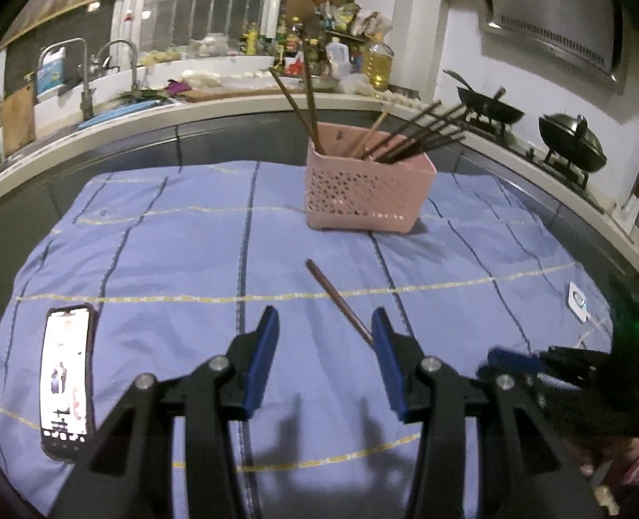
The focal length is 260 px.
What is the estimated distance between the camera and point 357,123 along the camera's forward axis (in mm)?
867

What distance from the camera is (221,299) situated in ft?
0.775

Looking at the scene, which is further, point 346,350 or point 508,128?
point 508,128

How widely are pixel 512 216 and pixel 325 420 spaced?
58.6 cm

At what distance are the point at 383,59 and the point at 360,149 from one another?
96.4cm

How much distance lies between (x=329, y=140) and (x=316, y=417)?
336mm

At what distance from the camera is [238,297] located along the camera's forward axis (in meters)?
0.242

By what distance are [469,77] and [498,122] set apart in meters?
0.398

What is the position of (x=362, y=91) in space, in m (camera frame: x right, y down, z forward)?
(0.181, -0.722, 0.938)

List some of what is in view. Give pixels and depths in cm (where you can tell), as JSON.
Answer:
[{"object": "pink basket", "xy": [364, 195], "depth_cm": 31.1}, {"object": "lit phone", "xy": [67, 380]}, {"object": "blue checked cloth", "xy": [153, 241], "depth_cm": 27.2}]

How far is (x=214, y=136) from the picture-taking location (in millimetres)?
586

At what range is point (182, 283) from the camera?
240 millimetres

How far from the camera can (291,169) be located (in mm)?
482

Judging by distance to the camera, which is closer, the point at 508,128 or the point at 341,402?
the point at 341,402

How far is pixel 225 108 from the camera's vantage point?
555mm

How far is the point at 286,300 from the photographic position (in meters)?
0.249

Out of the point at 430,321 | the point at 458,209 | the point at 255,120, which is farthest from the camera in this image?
the point at 255,120

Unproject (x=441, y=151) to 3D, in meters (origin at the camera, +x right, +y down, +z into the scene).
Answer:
(0.415, -0.370, 0.763)
